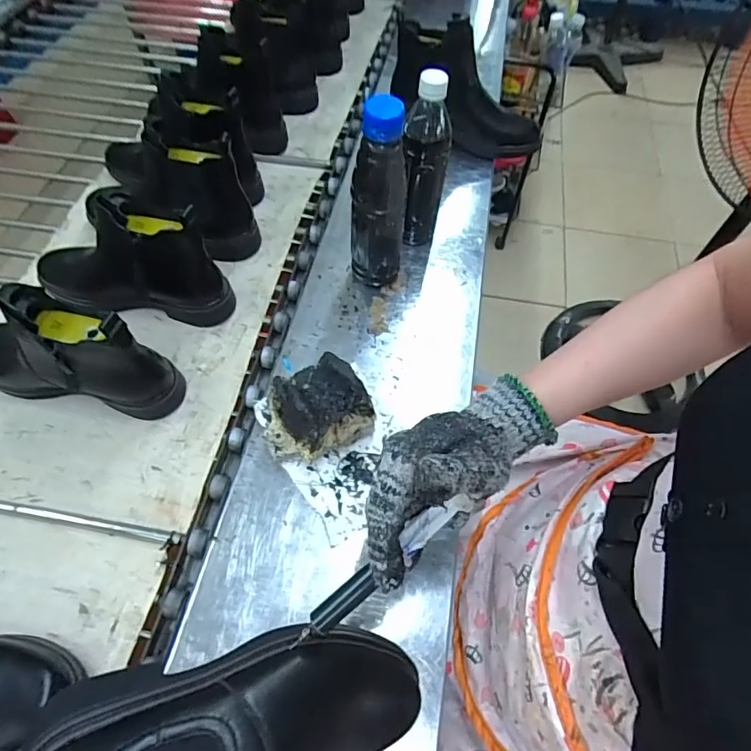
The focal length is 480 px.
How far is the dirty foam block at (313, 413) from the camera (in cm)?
48.5
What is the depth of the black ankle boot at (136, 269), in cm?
57.5
